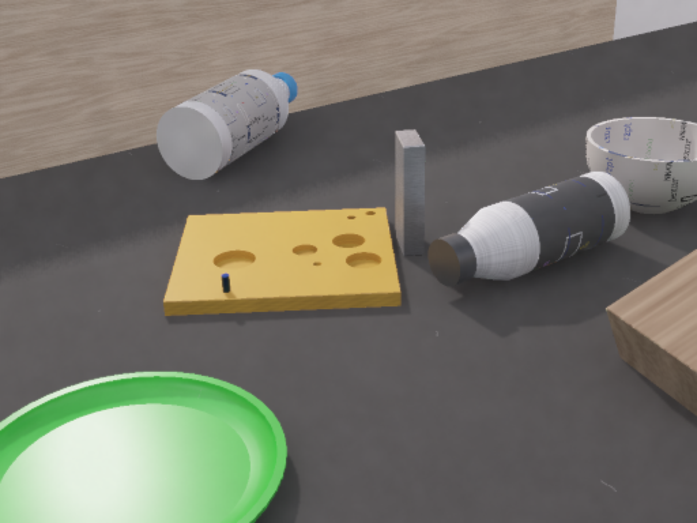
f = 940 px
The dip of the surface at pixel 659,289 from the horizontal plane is 22 deg.
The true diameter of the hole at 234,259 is 0.028 meters.
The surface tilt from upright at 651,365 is 22 deg.
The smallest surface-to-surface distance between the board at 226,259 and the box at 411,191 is 0.005 meters.
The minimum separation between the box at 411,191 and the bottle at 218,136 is 0.170 meters.
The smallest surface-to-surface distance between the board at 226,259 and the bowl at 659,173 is 0.150 meters.
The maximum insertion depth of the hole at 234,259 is 0.006 meters.
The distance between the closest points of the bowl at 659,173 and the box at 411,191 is 0.132 meters.
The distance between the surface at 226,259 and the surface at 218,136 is 0.151 meters.
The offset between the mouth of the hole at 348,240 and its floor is 0.008 meters.
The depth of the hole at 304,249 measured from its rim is 0.004 meters.
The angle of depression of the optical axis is 27 deg.
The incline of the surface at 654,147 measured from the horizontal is 71 deg.
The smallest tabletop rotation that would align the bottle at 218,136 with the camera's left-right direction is 67 deg.
